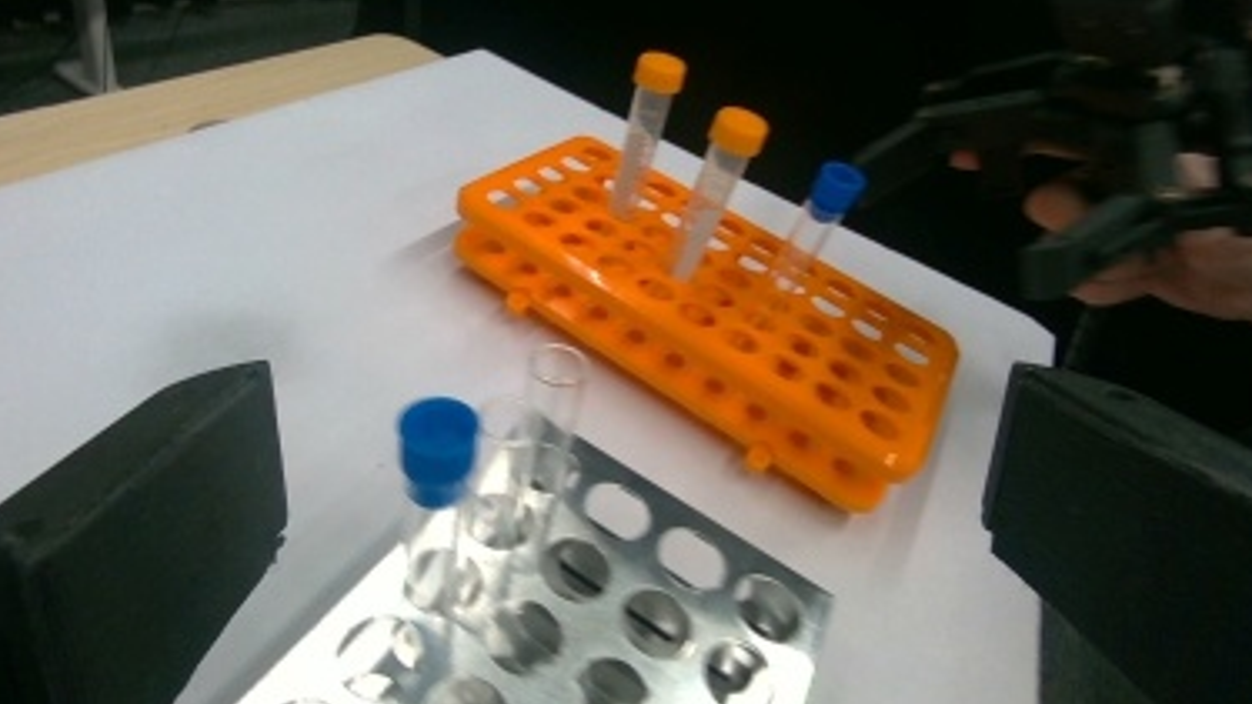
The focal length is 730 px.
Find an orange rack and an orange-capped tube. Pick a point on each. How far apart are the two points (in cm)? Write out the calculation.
Orange rack: pixel (816, 375), depth ≈ 31.5 cm
Orange-capped tube: pixel (736, 128), depth ≈ 28.9 cm
Difference across the image ≈ 10.8 cm
Depth difference = 31.5 - 28.9 = 2.6 cm
Distance = √(difference across the image² + depth difference²) = √(10.8² + 2.6²) = 11.1 cm
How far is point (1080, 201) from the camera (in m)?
0.30
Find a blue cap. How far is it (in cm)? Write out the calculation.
Position in the image: (435, 422)
Opposite edges: (437, 398), (437, 505)
Size in the image = 505 - 398 = 107 px
True size ≈ 2.2 cm
Depth = focal length · true size / size in the image = 730 · 2.2 / 107 = 15.0 cm
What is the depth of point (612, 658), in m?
0.17
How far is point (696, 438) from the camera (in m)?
0.34
